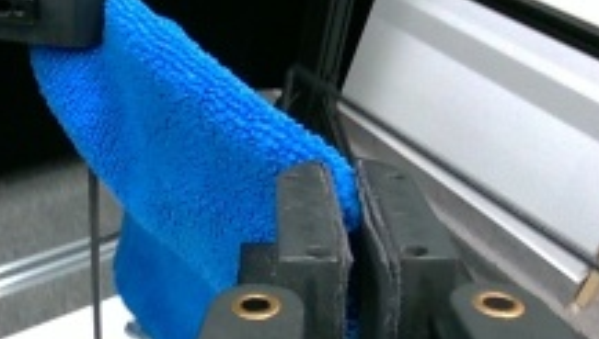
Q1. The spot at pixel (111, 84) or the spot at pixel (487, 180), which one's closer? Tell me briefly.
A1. The spot at pixel (111, 84), I think.

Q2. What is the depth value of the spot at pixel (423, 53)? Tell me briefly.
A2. 1.61 metres or so.

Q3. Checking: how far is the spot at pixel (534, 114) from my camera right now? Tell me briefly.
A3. Roughly 1.41 metres from the viewpoint.

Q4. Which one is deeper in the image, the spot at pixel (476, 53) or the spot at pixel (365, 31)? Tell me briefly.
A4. The spot at pixel (365, 31), by depth.

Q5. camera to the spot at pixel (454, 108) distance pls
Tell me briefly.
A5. 1.58 metres.

